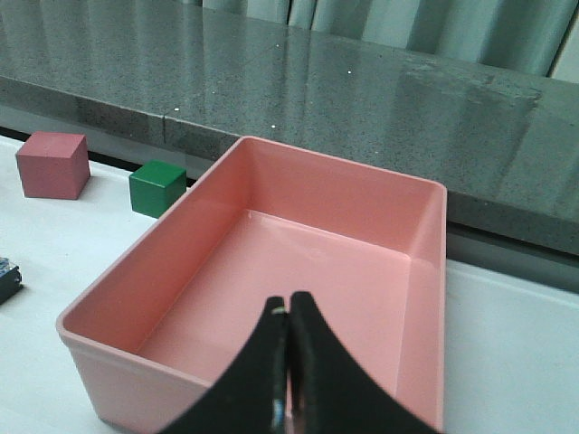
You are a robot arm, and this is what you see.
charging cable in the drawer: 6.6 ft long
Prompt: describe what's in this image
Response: A wrist-camera view of an empty pink bin on a white surface, with a green block and a reddish block to its left, a small dark object at the left edge, a dark gripper at the bottom and a grey stone-like ledge behind.

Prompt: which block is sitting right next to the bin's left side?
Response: the green one

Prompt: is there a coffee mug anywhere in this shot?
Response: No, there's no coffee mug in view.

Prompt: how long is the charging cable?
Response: The charging cable is 6.6 ft long.

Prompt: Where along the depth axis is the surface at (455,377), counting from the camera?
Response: Roughly 396 millimetres

